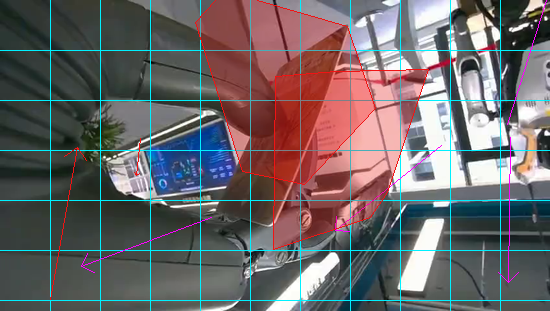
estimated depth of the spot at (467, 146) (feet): 12.6
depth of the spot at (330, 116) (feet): 14.5
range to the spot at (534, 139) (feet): 4.1
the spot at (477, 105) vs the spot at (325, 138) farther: spot at (325, 138)
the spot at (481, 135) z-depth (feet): 12.4
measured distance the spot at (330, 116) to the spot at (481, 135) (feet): 6.8
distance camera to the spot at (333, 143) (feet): 14.5
